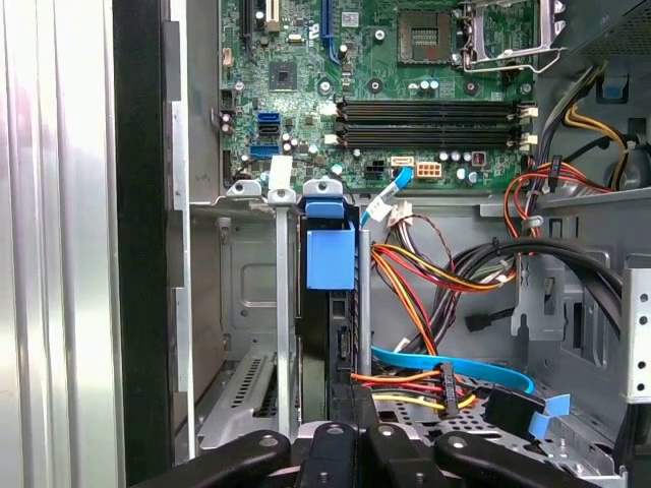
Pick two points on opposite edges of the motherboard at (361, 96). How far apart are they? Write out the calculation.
Actual size ≈ 24.5 cm
Endpoints: (221, 96), (533, 96)
Apparent size = 533 − 221 = 312 px
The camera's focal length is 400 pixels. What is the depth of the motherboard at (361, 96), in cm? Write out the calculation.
Distance = focal length × actual size / apparent size = 400 × 24.5 / 312 = 31.4 cm
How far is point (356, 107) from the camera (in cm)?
31.1
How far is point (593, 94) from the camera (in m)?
0.328
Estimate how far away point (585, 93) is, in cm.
30.0
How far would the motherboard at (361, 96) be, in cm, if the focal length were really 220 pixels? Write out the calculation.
Distance = focal length × actual size / apparent size = 220 × 24.5 / 312 = 17.3 cm
